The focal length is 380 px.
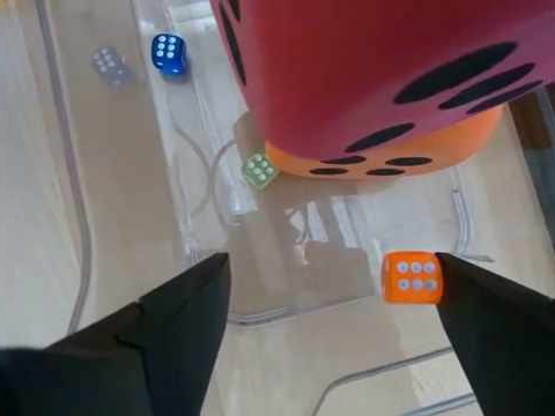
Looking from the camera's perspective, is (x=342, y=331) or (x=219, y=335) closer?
(x=219, y=335)

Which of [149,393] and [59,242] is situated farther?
[59,242]

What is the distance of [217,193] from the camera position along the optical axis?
18.8 cm

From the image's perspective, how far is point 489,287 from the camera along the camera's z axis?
7.8cm

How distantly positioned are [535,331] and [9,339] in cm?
20.7

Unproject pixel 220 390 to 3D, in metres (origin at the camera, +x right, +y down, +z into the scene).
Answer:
(-0.027, 0.087, 0.181)

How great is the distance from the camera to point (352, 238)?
19.0 cm

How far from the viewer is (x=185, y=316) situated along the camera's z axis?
7.5 cm

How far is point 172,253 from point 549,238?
199mm

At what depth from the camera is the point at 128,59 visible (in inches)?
7.54

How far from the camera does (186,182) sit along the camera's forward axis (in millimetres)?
188

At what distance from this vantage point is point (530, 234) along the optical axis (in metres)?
0.19

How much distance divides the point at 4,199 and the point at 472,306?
202 mm

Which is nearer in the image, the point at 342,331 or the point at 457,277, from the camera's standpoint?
the point at 457,277

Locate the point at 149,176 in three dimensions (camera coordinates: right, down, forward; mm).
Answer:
(-62, -16, 187)

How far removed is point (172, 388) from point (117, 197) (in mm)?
134

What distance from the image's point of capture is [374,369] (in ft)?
0.61
